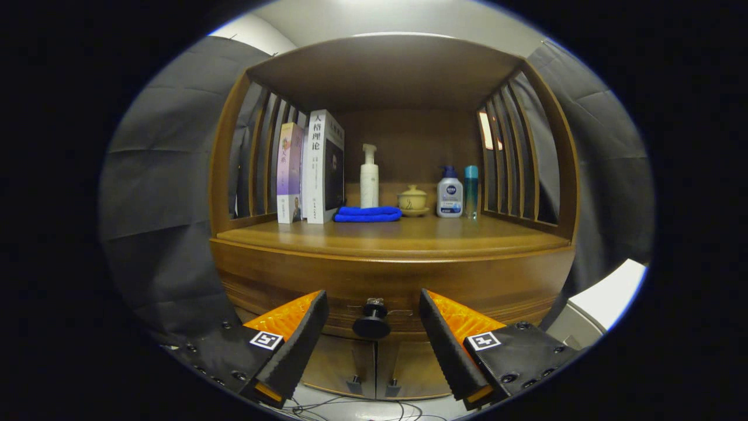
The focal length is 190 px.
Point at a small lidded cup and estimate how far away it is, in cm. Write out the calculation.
Pixel: (412, 200)
Edge pixels: (398, 203), (427, 198)
Size in pixels = √((427 - 398)² + (203 - 198)²) = 29 px
True size ≈ 6.9 cm
Distance = focal length × true size / size in pixels = 190 × 6.9 / 29 = 45.2 cm
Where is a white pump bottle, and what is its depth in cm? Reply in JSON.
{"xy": [369, 178], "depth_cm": 42.7}
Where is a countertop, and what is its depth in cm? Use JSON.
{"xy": [397, 234], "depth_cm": 27.3}
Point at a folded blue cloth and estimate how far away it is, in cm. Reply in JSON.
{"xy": [368, 211], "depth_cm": 37.8}
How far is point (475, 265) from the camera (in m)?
0.18
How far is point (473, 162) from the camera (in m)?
0.49
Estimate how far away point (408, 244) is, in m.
0.22
